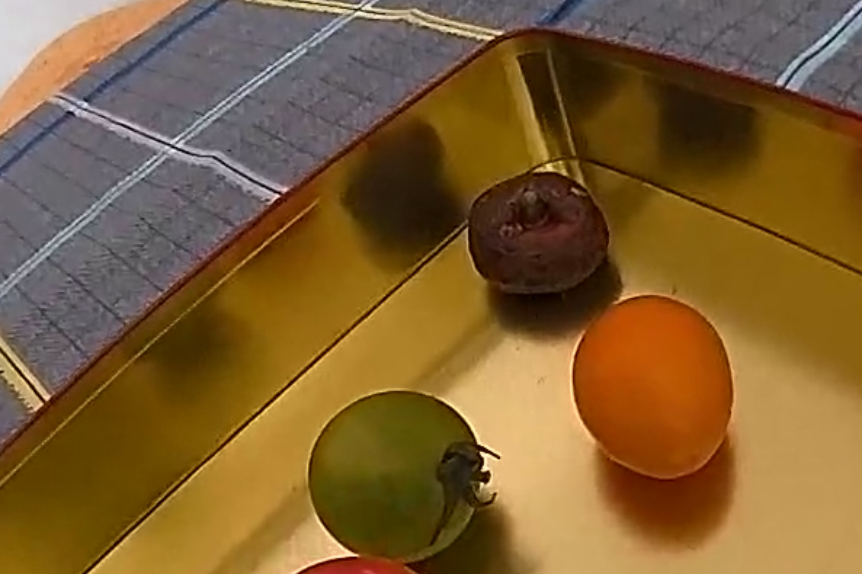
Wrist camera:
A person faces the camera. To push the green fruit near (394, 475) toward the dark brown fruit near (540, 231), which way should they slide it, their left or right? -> left
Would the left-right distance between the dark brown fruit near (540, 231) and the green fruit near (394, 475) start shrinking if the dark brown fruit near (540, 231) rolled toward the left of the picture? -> yes
